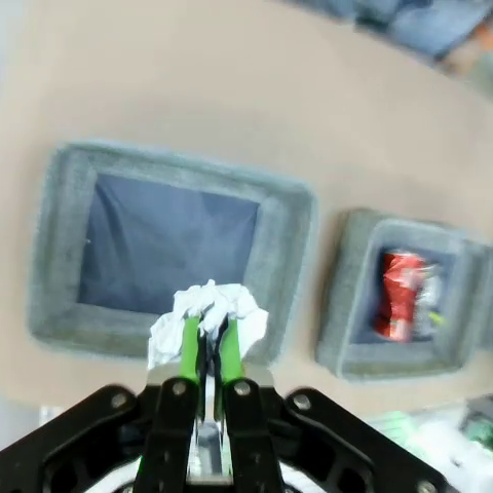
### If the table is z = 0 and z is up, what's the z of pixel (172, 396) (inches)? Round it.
14in.

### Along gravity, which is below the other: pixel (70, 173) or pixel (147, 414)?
Pixel (70, 173).

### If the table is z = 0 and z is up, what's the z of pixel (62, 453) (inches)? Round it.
15in.

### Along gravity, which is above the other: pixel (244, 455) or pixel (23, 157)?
Pixel (244, 455).

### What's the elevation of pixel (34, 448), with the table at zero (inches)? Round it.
15in.

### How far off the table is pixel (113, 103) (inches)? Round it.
0in.

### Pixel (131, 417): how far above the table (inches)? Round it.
14in.

